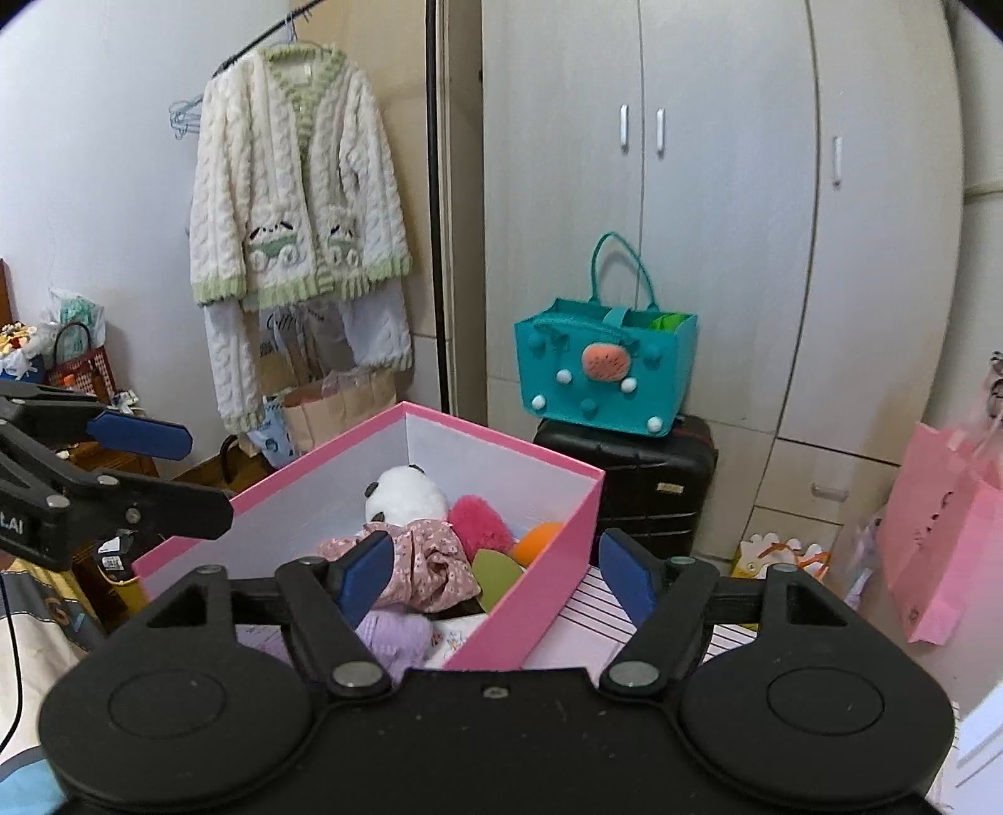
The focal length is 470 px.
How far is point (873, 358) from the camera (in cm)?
71.6
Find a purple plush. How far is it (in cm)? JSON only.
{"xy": [399, 637], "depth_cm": 27.3}
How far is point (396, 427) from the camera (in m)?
0.435
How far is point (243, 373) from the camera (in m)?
1.002
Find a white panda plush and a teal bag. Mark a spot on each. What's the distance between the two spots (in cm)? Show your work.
White panda plush: at (405, 496), depth ~ 37.5 cm
Teal bag: at (600, 366), depth ~ 78.1 cm
Difference in the image plane ~ 30.3 cm
Depth difference = 78.1 - 37.5 = 40.6 cm
Total distance = sqrt(difference in the image plane**2 + depth difference**2) = sqrt(30.3**2 + 40.6**2) = 50.7 cm
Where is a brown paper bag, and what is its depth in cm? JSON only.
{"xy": [315, 417], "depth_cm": 116.9}
